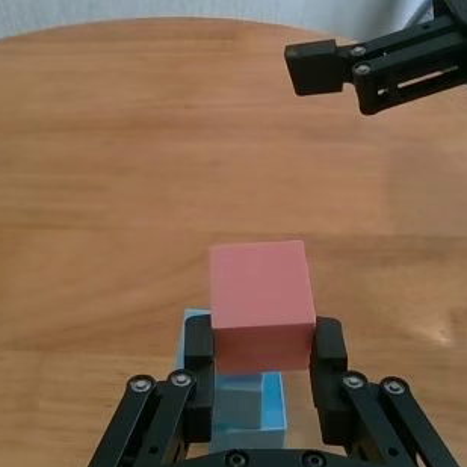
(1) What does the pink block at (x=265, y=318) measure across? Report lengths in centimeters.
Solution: 2.9 cm
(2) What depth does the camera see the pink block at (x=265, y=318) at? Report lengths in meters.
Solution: 0.173 m
